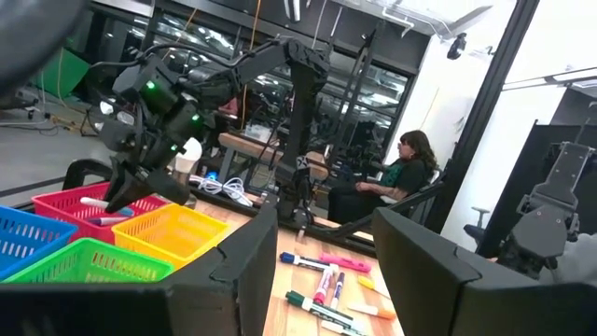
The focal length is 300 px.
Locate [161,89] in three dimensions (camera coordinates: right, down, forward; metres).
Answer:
(-0.201, -0.119, 0.437)

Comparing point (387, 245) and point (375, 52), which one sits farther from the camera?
point (375, 52)

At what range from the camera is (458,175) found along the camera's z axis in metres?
0.725

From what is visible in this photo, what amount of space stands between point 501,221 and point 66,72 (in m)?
5.224

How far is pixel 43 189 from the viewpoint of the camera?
232.1cm

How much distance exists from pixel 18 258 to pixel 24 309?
17.51 inches

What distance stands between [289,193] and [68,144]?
3750 mm

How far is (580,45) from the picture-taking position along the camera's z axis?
2973mm

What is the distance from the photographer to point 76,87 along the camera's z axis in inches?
157.63

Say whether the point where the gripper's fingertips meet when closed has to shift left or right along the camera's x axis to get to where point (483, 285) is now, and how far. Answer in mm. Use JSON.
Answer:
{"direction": "right", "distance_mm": 25}

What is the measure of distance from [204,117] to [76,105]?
14.208ft

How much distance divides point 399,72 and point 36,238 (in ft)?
14.842

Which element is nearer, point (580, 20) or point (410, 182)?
point (410, 182)

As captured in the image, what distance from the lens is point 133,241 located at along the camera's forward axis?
37.9cm

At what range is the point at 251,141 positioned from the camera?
87.31 inches

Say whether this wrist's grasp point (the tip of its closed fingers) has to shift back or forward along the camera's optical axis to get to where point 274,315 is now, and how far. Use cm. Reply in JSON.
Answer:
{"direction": "forward", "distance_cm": 31.3}

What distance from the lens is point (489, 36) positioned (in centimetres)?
362.3

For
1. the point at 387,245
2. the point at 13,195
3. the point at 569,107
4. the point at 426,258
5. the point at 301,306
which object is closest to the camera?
the point at 426,258

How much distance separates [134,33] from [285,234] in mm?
4460

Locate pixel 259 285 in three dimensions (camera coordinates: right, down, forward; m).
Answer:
(-0.010, 0.029, 0.078)

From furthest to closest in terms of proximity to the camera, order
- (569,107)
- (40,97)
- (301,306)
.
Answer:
(40,97) > (569,107) > (301,306)

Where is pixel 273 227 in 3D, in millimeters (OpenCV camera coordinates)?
(-8, 17, 91)

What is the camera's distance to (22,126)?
3446 mm

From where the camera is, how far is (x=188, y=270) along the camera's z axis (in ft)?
0.206

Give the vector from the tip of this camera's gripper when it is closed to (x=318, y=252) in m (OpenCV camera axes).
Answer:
(0.031, 0.165, 0.576)

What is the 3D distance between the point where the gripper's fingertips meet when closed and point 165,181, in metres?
0.390

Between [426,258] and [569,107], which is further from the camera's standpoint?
[569,107]
